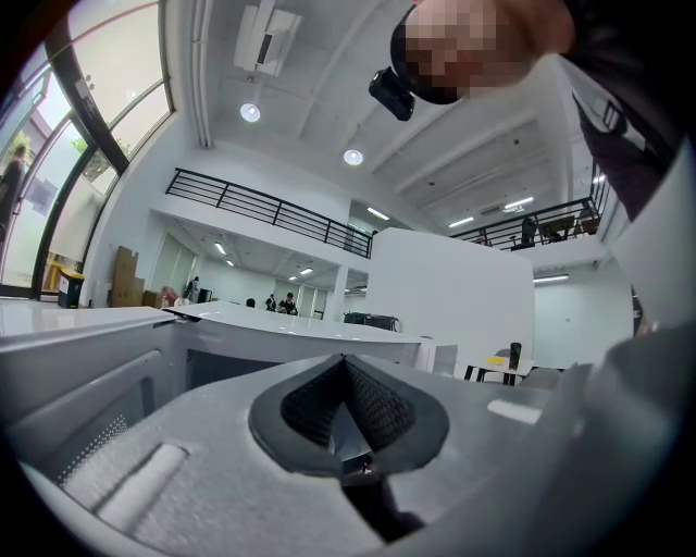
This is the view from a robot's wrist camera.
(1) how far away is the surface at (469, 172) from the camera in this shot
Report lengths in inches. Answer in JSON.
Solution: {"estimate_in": 146.3}
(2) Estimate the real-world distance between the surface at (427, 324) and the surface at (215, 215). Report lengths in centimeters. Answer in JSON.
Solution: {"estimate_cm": 493.2}
